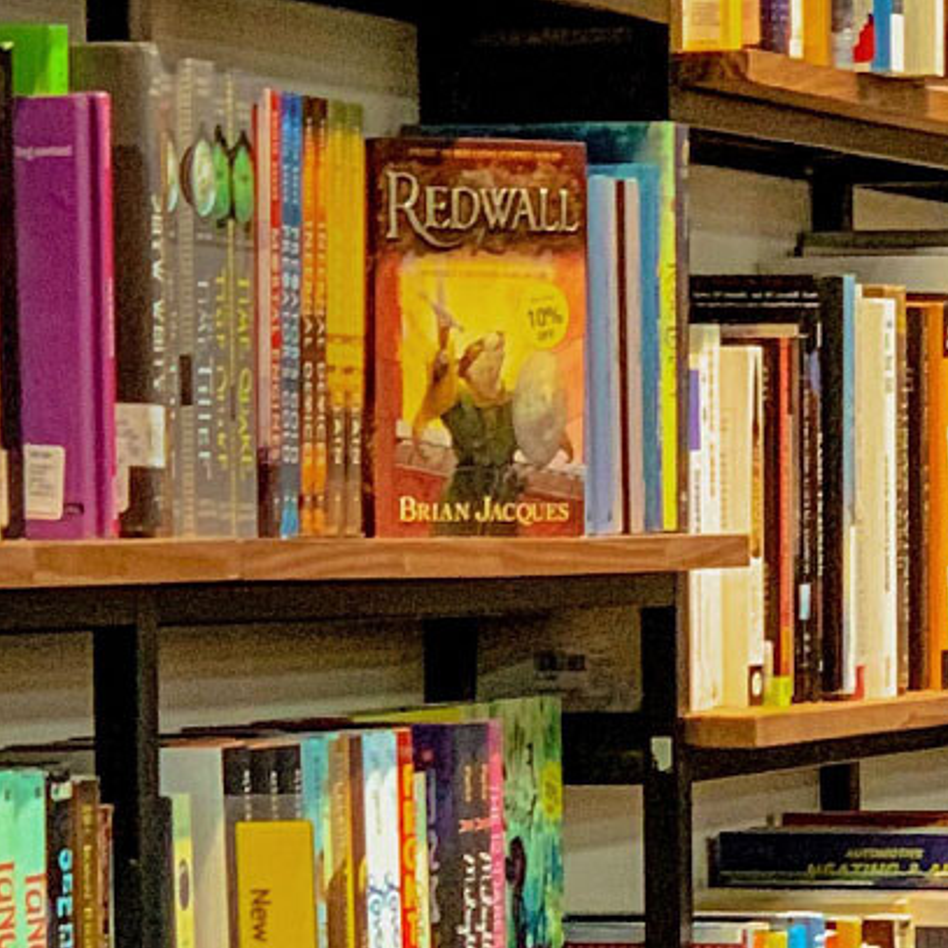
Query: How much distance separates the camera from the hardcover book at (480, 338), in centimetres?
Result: It's about 280.9 centimetres away.
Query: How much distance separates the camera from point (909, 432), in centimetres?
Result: It's about 331.6 centimetres away.
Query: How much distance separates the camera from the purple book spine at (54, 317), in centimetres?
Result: It's about 245.5 centimetres away.
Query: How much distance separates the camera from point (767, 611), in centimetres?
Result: It's about 315.8 centimetres away.
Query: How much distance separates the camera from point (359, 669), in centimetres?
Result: It's about 321.6 centimetres away.
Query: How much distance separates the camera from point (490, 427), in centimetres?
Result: It's about 281.0 centimetres away.
